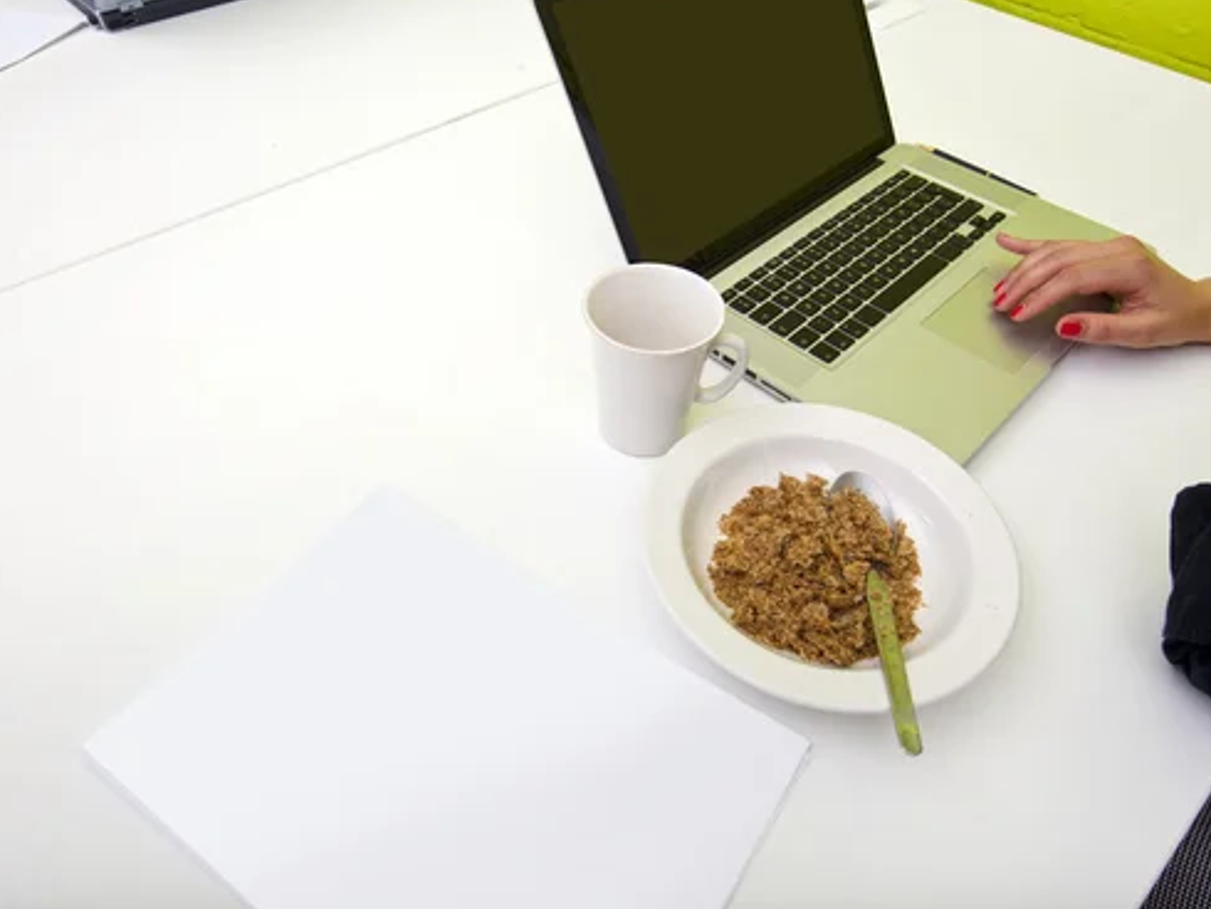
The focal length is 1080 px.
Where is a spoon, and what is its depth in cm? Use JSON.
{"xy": [886, 616], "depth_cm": 56.5}
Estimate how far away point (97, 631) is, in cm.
56.4
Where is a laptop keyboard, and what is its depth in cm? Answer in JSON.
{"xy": [861, 265], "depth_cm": 79.2}
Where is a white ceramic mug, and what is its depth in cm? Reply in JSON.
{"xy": [656, 351], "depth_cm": 61.8}
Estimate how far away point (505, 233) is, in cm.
84.9
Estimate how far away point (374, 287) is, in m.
0.785
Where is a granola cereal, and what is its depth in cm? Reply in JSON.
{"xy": [811, 571], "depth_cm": 58.8}
